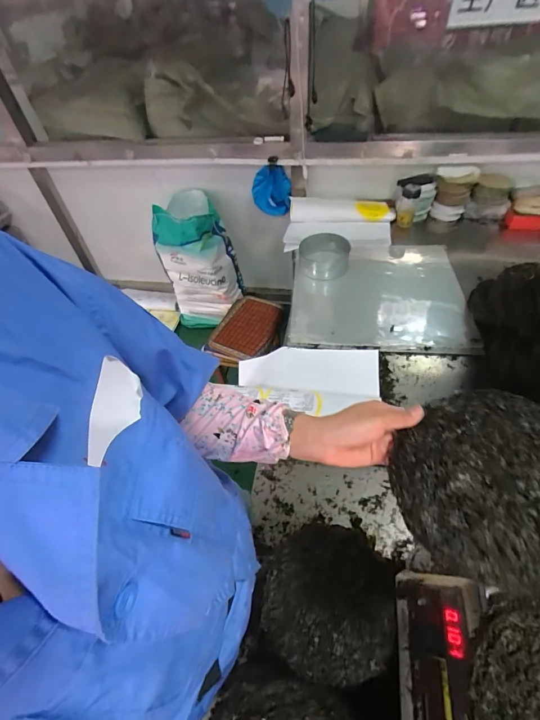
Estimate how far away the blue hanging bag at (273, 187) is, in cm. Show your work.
Edge pixels: (271, 164), (271, 216)
Physical size ~ 26.5 cm
Size in pixels = 216 - 164 = 52 px
Focal length ~ 340 px
Distance from the camera = focal length * physical size / size in pixels = 340 * 26.5 / 52 = 173.3 cm
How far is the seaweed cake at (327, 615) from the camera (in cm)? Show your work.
Edge pixels: (329, 524), (330, 686)
Physical size ~ 25.0 cm
Size in pixels = sqrt((330 - 329)**2 + (686 - 524)**2) = 162 px
Distance from the camera = focal length * physical size / size in pixels = 340 * 25.0 / 162 = 52.5 cm
